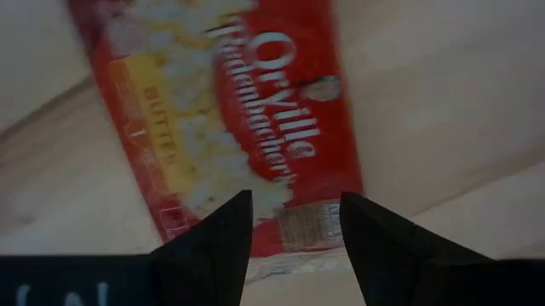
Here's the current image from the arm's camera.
### For the next grasp on the popcorn bag at pixel (x=216, y=69), shift left or shift right?
left

### Compute the depth of the popcorn bag at pixel (x=216, y=69) in camera coordinates. Use inches. Roughly is fine.
4 inches

